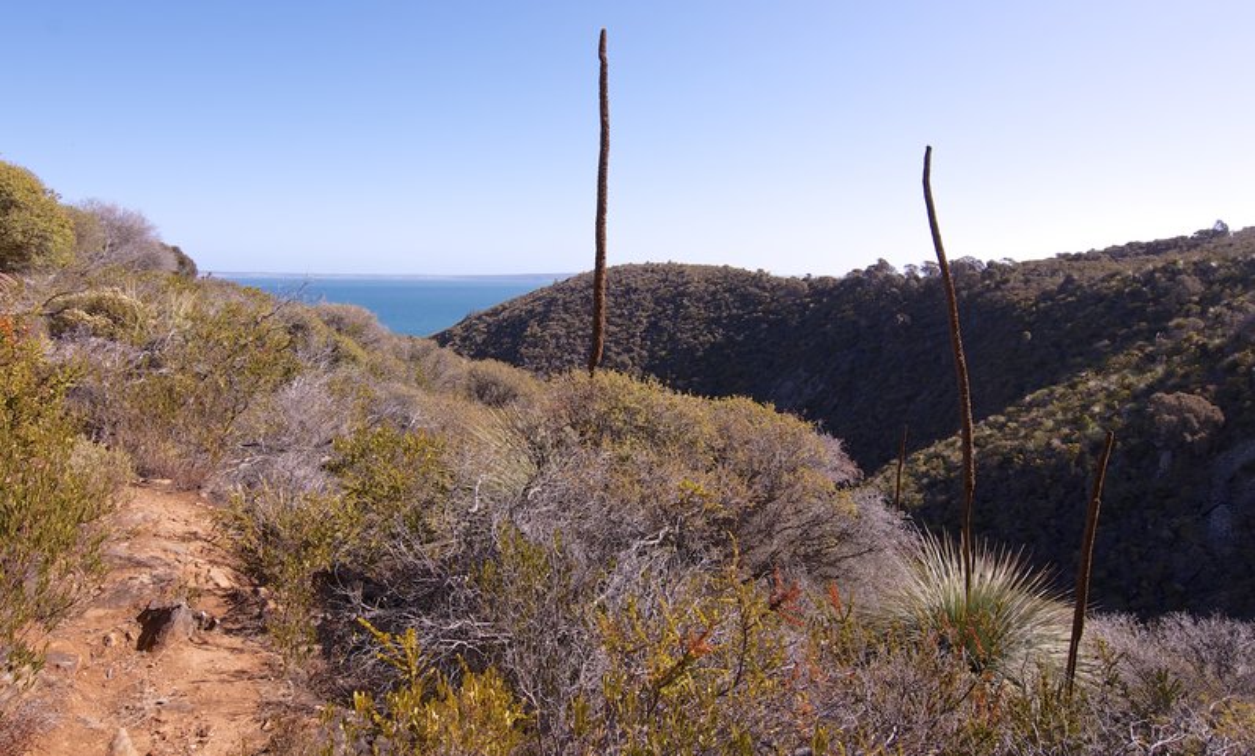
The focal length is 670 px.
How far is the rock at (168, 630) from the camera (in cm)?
373.6
